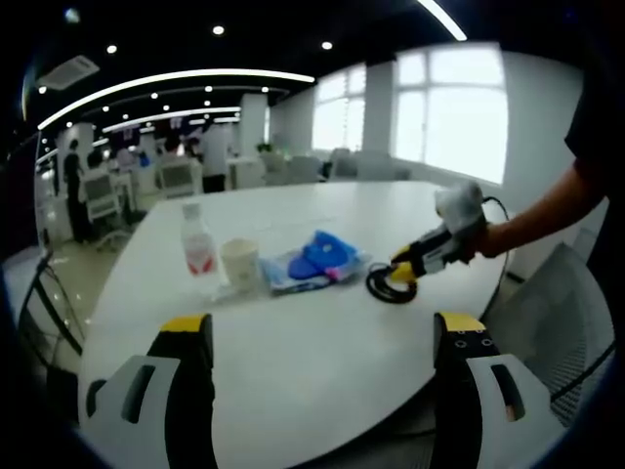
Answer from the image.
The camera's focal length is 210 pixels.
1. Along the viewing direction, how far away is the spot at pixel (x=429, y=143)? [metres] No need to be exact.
about 2.4 m
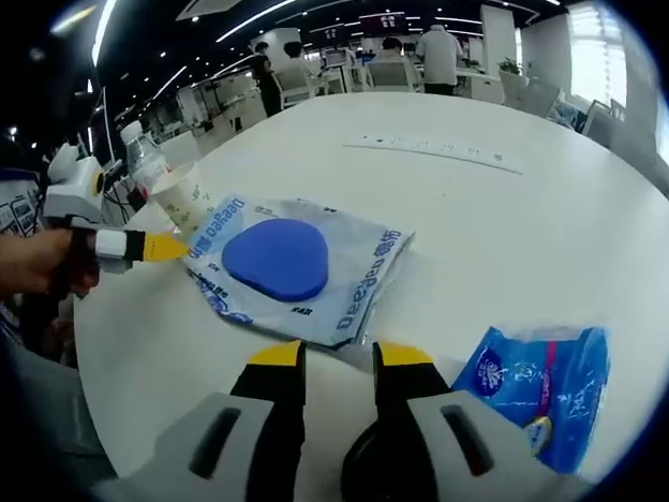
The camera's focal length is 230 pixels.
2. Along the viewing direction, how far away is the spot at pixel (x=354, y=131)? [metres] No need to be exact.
about 0.4 m
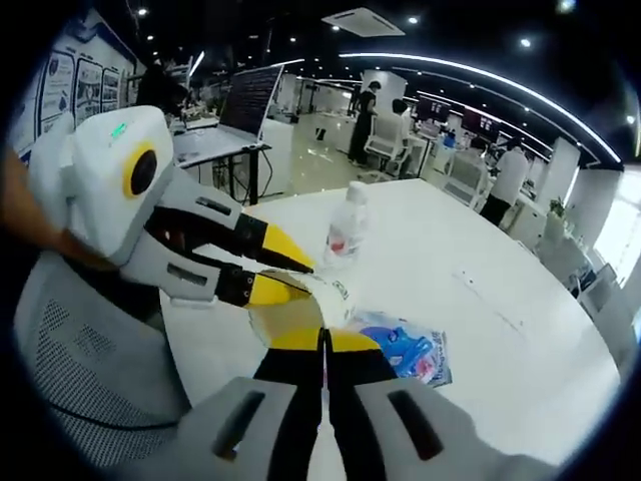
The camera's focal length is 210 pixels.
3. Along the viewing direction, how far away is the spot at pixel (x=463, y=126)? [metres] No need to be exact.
about 2.3 m
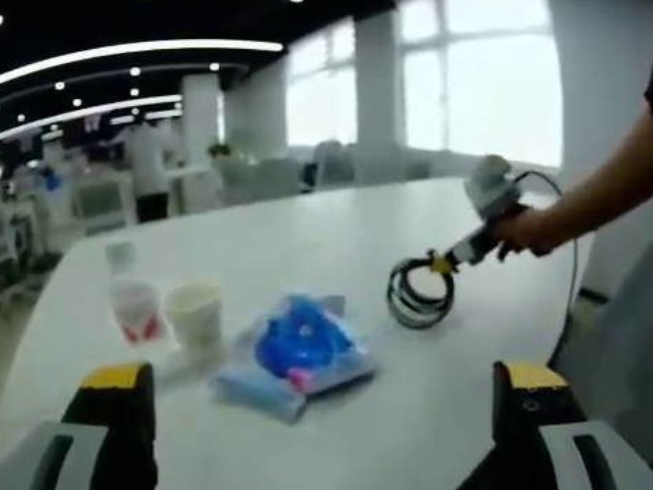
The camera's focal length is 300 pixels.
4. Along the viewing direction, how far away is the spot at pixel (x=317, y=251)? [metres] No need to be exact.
about 0.7 m
